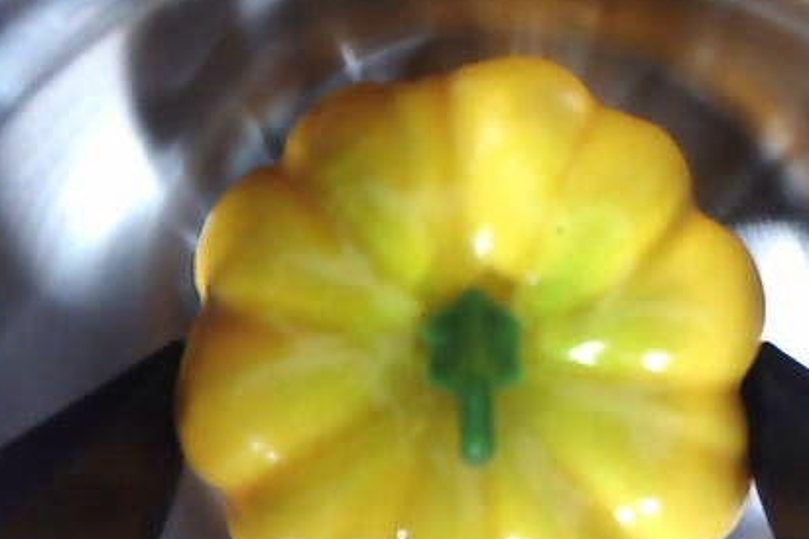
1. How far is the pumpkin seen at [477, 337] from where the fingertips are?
roughly 21 millimeters
